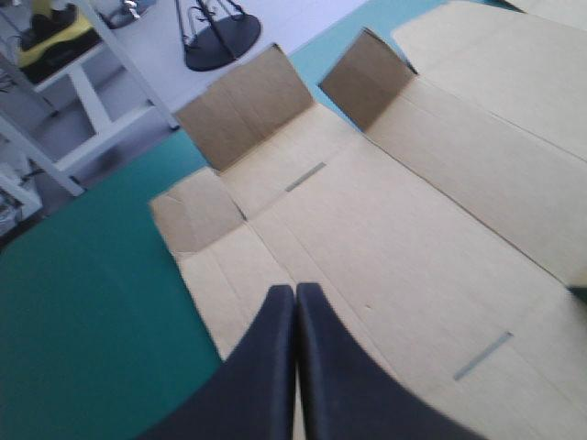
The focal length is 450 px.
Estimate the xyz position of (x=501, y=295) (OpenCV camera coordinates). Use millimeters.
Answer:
(155, 72, 335)

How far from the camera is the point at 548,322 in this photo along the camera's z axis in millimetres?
314

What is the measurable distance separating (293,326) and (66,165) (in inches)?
111.12

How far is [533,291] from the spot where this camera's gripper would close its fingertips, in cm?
27.5

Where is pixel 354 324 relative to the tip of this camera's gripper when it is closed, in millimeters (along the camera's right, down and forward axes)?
(50, 70, 242)

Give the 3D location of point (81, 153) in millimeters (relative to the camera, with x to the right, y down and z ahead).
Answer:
(-1203, -253, 2633)

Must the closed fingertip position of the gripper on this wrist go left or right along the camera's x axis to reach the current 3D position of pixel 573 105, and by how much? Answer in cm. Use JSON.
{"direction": "right", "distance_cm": 25.4}

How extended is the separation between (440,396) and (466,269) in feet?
0.323

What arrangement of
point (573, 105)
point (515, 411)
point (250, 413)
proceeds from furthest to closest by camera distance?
point (573, 105), point (515, 411), point (250, 413)

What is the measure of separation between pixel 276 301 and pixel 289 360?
1.9 cm

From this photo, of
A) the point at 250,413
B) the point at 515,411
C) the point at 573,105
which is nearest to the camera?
the point at 250,413

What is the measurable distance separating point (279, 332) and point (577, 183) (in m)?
0.364

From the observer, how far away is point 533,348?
0.307 metres

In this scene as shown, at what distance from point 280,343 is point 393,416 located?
0.029m

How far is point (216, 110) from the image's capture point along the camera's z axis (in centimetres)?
50.4

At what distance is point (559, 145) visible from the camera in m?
0.395

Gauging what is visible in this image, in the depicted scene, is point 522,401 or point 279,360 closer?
point 279,360

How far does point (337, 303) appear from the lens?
37.8 cm

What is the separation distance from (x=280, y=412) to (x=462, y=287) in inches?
12.42

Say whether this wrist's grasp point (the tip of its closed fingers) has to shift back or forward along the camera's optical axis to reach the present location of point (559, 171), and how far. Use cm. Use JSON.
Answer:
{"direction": "forward", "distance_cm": 26.0}

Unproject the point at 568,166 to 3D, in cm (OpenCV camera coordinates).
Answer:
(23.0, -2.6, 38.0)

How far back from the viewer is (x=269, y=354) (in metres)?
0.082

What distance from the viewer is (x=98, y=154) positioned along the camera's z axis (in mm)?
2651

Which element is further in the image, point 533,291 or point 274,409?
point 533,291

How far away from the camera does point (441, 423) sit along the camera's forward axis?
0.060 m

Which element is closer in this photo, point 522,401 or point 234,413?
point 234,413

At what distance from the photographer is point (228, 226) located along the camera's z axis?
0.472m
